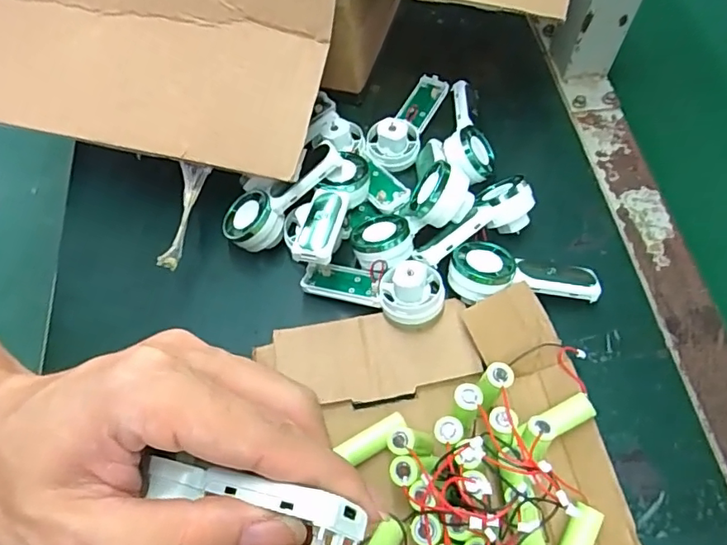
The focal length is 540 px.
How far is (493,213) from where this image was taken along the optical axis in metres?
0.353

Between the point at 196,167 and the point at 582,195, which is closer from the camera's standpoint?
the point at 196,167

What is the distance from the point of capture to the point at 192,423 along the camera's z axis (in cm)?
16.2

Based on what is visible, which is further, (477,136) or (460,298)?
(477,136)

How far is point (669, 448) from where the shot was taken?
0.307 meters

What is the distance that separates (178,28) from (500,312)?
0.290m

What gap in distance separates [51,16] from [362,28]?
22.5 centimetres

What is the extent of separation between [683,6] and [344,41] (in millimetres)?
343

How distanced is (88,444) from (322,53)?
283 millimetres

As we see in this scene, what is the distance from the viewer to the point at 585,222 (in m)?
0.382

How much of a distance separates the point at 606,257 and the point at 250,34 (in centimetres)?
28.5

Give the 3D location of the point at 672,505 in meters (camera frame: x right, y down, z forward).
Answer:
(0.167, 0.126, 0.294)

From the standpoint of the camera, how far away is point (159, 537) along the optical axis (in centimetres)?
15.9

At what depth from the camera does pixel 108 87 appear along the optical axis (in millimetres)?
367

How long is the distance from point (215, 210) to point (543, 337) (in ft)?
0.796

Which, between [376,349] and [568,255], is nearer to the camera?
[376,349]

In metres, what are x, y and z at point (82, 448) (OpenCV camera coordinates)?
(-0.084, 0.053, 0.162)

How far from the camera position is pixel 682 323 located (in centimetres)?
34.3

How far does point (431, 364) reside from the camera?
1.079ft

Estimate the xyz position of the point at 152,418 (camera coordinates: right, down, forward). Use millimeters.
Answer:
(-63, 44, 162)

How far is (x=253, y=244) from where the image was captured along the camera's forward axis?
0.367 metres
